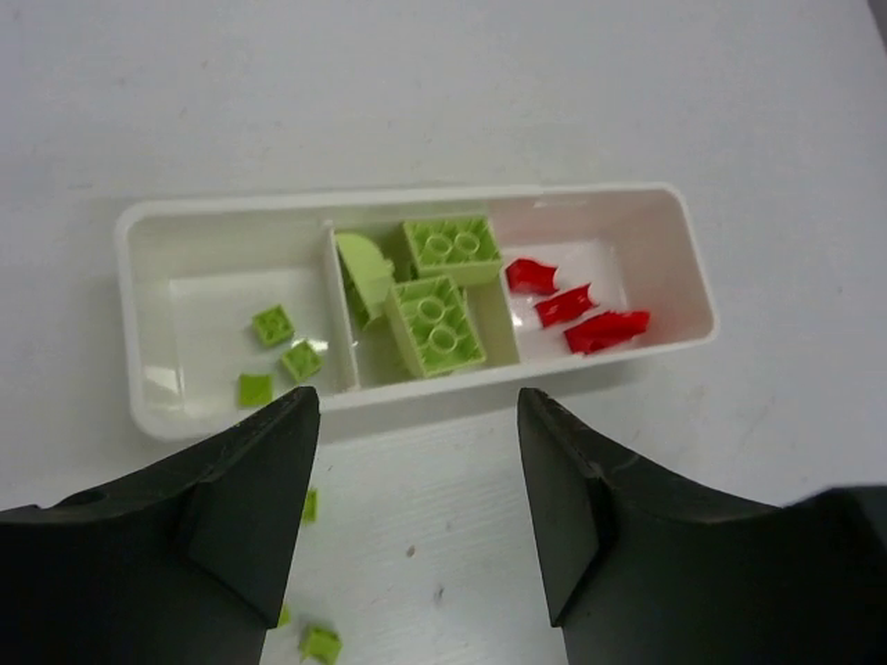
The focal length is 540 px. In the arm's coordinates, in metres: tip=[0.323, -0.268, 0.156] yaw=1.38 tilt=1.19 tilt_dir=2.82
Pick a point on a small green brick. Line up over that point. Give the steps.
Small green brick: at (302, 363)
Going straight down, the gripper lands at: (349, 445)
Error right in the picture ~ -0.027 m
Error up in the picture ~ 0.039 m
Picture right, in the arm's axes = (cos(yaw), sin(yaw)) = (cos(1.38), sin(1.38)) = (0.190, 0.982)
Picture up, in the arm's axes = (-sin(yaw), cos(yaw)) = (-0.982, 0.190)
Move = error right * picture right + error up * picture up = -0.027 * (0.190, 0.982) + 0.039 * (-0.982, 0.190) = (-0.043, -0.019) m
New position = tip + move = (0.323, -0.268) + (-0.043, -0.019) = (0.280, -0.287) m
Length of the move = sqrt((-0.043)**2 + (-0.019)**2) = 0.047 m
Lined up before moving (within 0.02 m)? 0.047 >= 0.02, so no
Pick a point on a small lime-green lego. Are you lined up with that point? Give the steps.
Small lime-green lego: at (272, 326)
Going straight down, the gripper lands at: (349, 445)
Error right in the picture ~ -0.043 m
Error up in the picture ~ 0.057 m
Picture right, in the arm's axes = (cos(yaw), sin(yaw)) = (cos(1.38), sin(1.38)) = (0.190, 0.982)
Picture up, in the arm's axes = (-sin(yaw), cos(yaw)) = (-0.982, 0.190)
Move = error right * picture right + error up * picture up = -0.043 * (0.190, 0.982) + 0.057 * (-0.982, 0.190) = (-0.064, -0.031) m
New position = tip + move = (0.323, -0.268) + (-0.064, -0.031) = (0.259, -0.299) m
Length of the move = sqrt((-0.064)**2 + (-0.031)**2) = 0.071 m
Lined up (within 0.02 m)? 0.071 >= 0.02, so no
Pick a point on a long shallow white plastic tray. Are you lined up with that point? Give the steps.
Long shallow white plastic tray: at (204, 263)
Going straight down, the gripper lands at: (349, 445)
Error right in the picture ~ -0.078 m
Error up in the picture ~ 0.089 m
Picture right, in the arm's axes = (cos(yaw), sin(yaw)) = (cos(1.38), sin(1.38)) = (0.190, 0.982)
Picture up, in the arm's axes = (-sin(yaw), cos(yaw)) = (-0.982, 0.190)
Move = error right * picture right + error up * picture up = -0.078 * (0.190, 0.982) + 0.089 * (-0.982, 0.190) = (-0.102, -0.060) m
New position = tip + move = (0.323, -0.268) + (-0.102, -0.060) = (0.221, -0.328) m
Length of the move = sqrt((-0.102)**2 + (-0.060)**2) = 0.118 m
Lined up (within 0.02 m)? 0.118 >= 0.02, so no
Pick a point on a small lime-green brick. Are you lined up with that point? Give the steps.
Small lime-green brick: at (257, 394)
Going straight down, the gripper lands at: (349, 445)
Error right in the picture ~ -0.047 m
Error up in the picture ~ 0.022 m
Picture right, in the arm's axes = (cos(yaw), sin(yaw)) = (cos(1.38), sin(1.38)) = (0.190, 0.982)
Picture up, in the arm's axes = (-sin(yaw), cos(yaw)) = (-0.982, 0.190)
Move = error right * picture right + error up * picture up = -0.047 * (0.190, 0.982) + 0.022 * (-0.982, 0.190) = (-0.031, -0.042) m
New position = tip + move = (0.323, -0.268) + (-0.031, -0.042) = (0.292, -0.310) m
Length of the move = sqrt((-0.031)**2 + (-0.042)**2) = 0.052 m
Lined up (within 0.02 m)? 0.052 >= 0.02, so no
